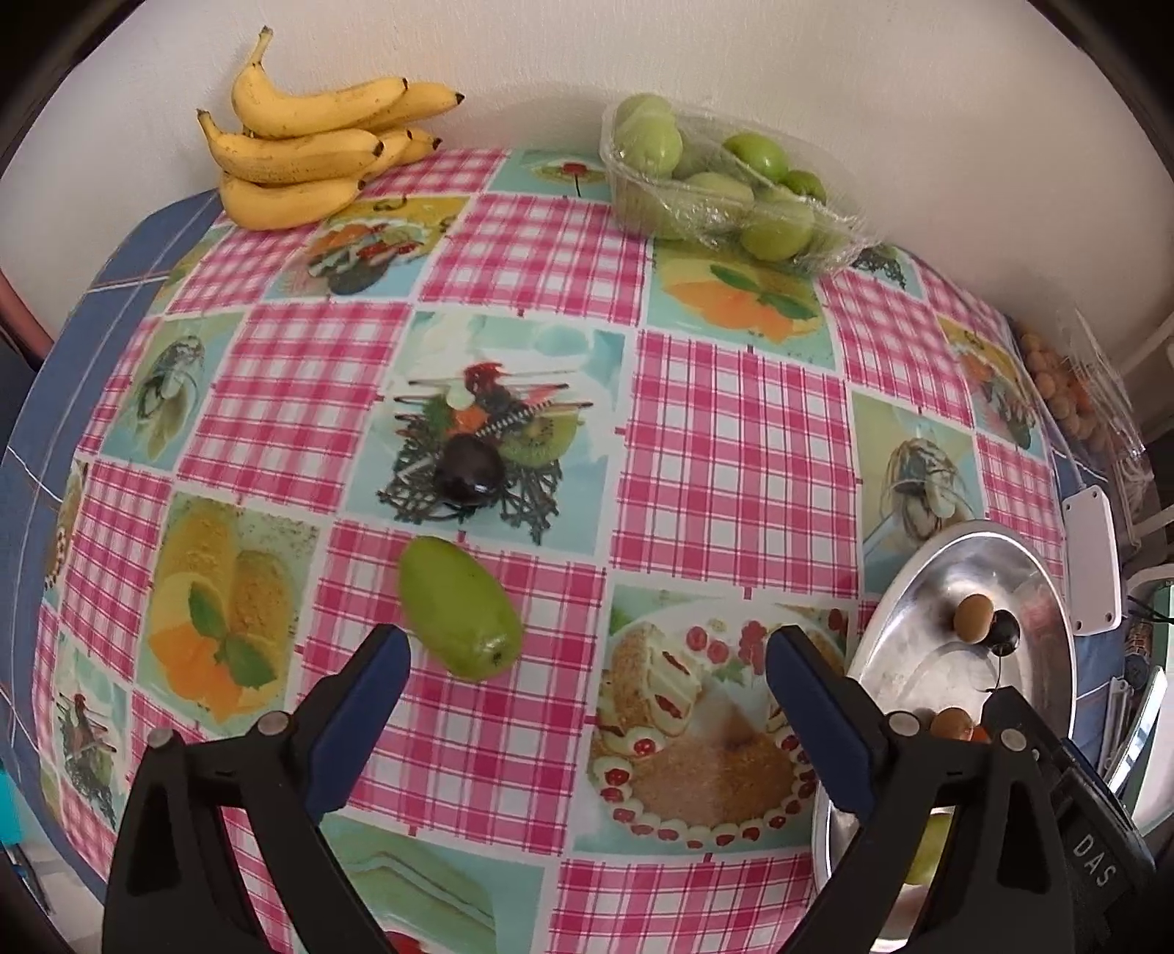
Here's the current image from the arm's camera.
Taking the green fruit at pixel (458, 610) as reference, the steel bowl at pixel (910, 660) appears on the right side in the photo.
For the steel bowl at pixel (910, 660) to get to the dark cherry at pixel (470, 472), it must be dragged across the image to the left.
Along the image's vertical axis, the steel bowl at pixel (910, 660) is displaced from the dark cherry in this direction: down.
